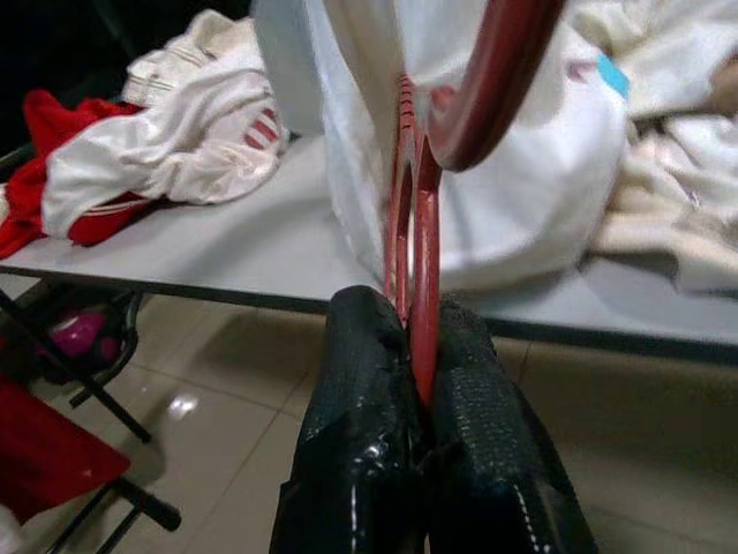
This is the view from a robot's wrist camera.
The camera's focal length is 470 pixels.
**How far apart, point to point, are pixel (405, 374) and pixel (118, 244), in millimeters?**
548 millimetres

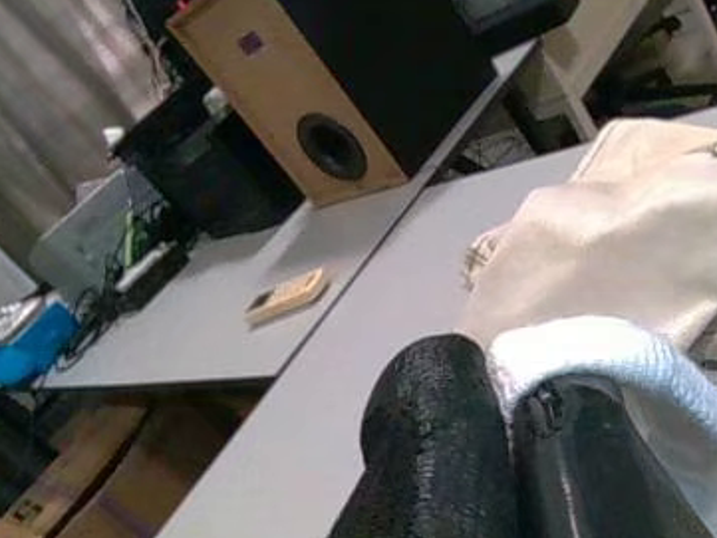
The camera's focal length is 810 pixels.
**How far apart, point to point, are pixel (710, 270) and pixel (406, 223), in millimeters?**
509 millimetres

